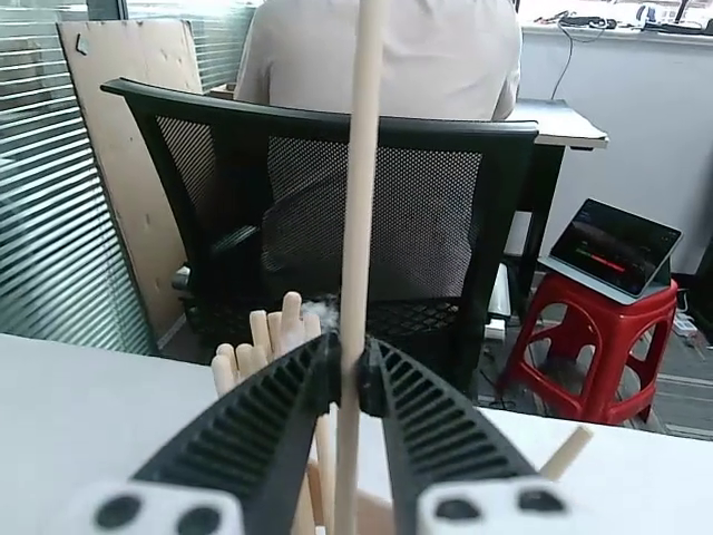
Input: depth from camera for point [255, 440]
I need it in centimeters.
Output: 9.2 centimeters, roughly.
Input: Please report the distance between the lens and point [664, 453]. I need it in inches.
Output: 15.6 inches.
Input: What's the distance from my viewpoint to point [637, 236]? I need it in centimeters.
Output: Point [637, 236] sits about 120.7 centimeters away.
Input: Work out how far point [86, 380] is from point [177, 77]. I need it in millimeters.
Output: I'd say 1009 millimeters.
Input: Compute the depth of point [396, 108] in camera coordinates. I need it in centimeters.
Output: 66.2 centimeters or so.
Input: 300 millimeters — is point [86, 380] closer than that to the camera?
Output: no
